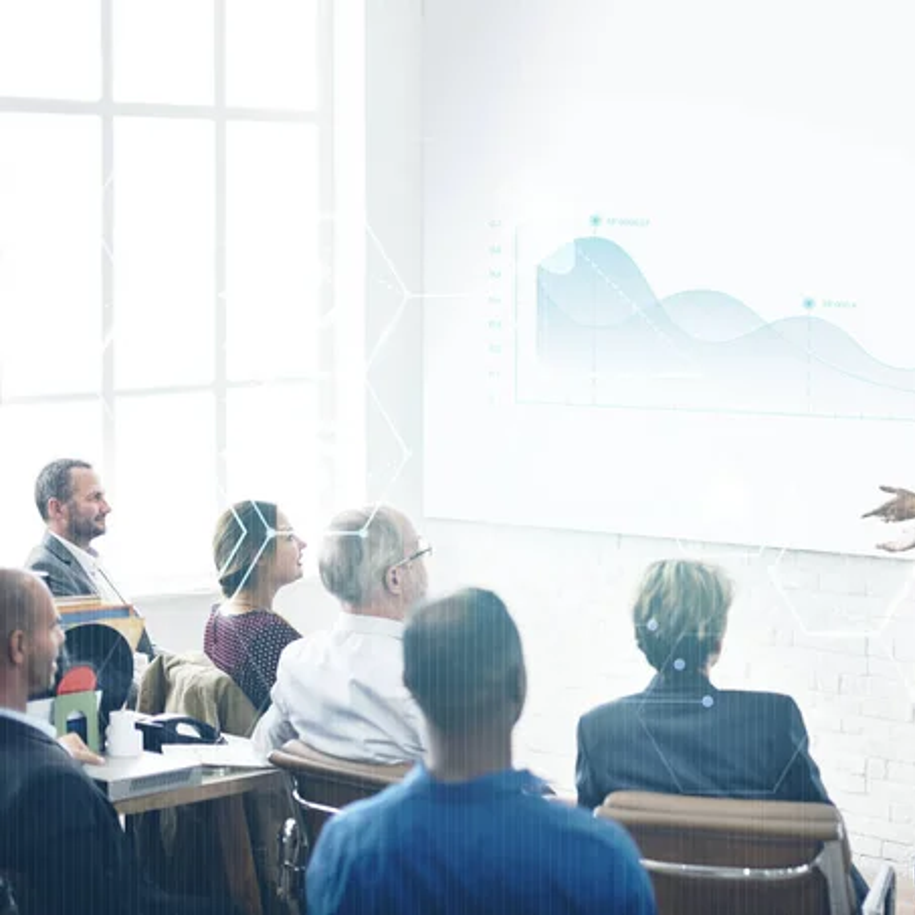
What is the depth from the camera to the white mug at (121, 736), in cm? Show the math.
Edge pixels: (124, 709), (124, 758)
Actual span across the view ~ 8.9 cm
Apparent span = 758 - 709 = 49 px
Focal length ~ 1740 px
Distance = focal length * actual span / apparent span = 1740 * 8.9 / 49 = 316.0 cm
